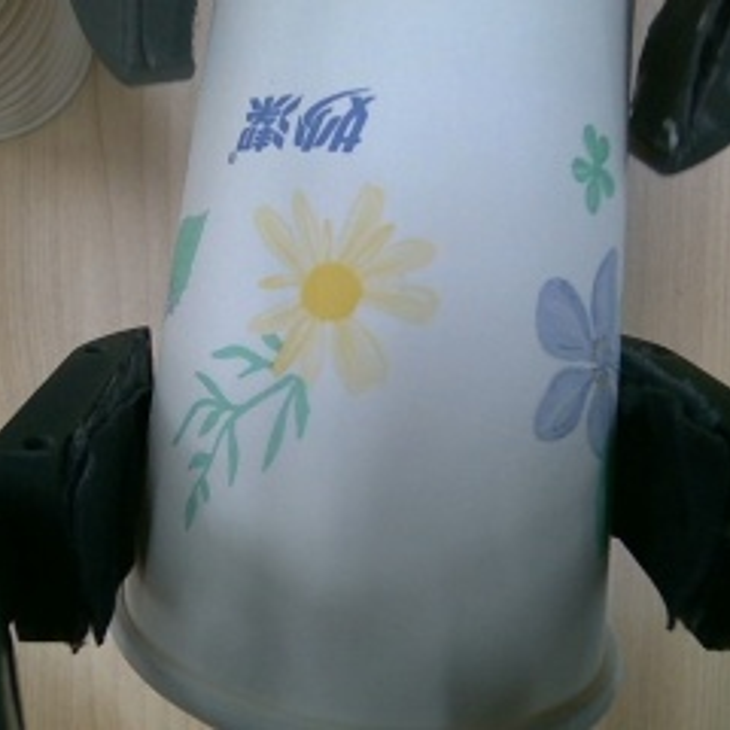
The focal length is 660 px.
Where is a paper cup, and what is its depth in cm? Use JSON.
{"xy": [366, 585], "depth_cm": 6.4}
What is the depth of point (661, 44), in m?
0.07
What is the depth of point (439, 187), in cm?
6.6
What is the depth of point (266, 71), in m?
0.07
